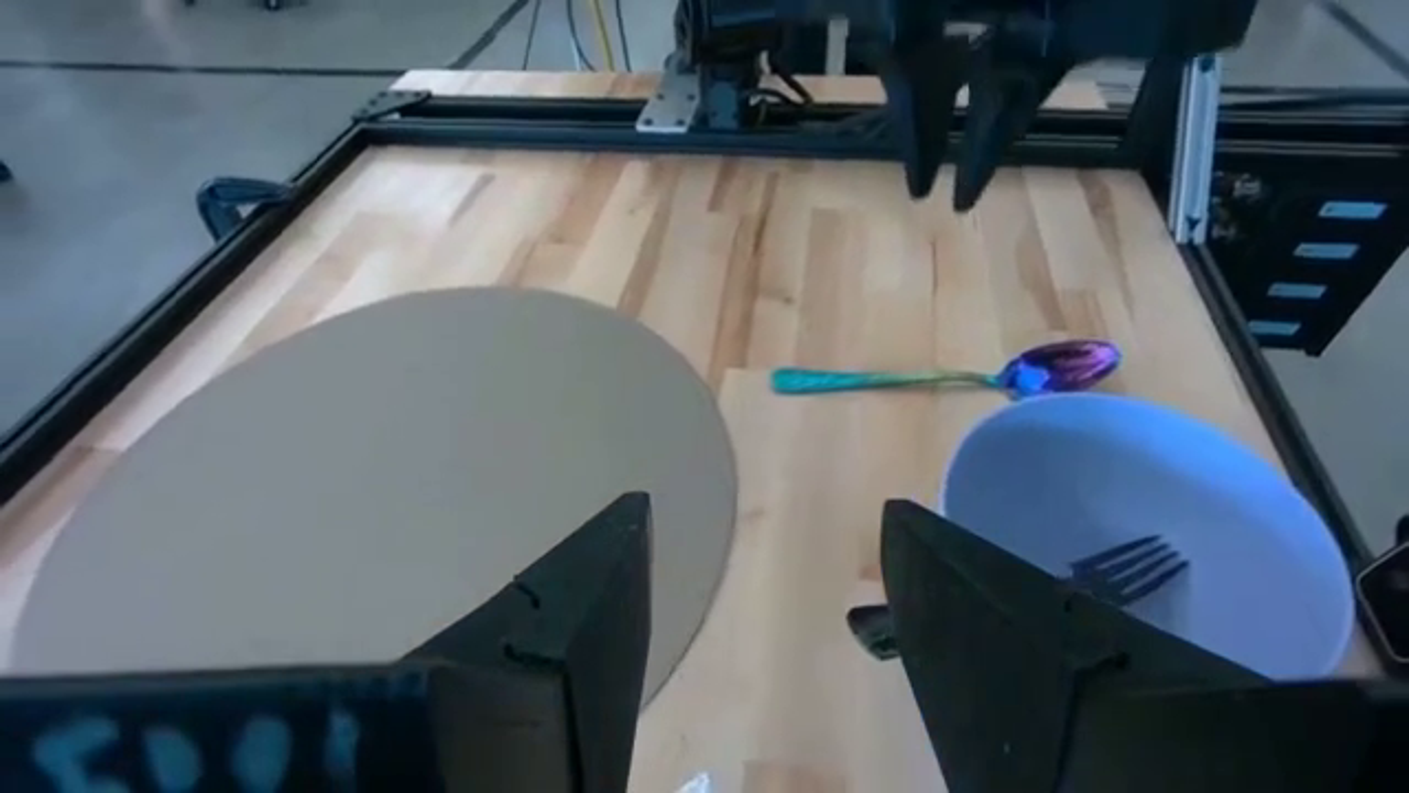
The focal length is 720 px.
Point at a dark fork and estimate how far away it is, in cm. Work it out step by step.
Position in the image: (1128, 571)
Endpoints: (1119, 545), (1140, 600)
Apparent size = √((1140 - 1119)² + (600 - 545)²) = 59 px
True size ≈ 2.6 cm
Distance = focal length × true size / apparent size = 720 × 2.6 / 59 = 31.7 cm
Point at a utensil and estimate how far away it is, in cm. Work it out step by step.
Position in the image: (1064, 364)
Endpoints: (783, 394), (1118, 361)
Apparent size = √((1118 - 783)² + (394 - 361)²) = 337 px
True size ≈ 19.6 cm
Distance = focal length × true size / apparent size = 720 × 19.6 / 337 = 41.9 cm
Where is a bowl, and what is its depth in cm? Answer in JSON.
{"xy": [1088, 472], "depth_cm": 34.8}
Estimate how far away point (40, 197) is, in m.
2.351
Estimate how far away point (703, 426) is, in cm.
43.0
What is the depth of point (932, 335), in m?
0.478
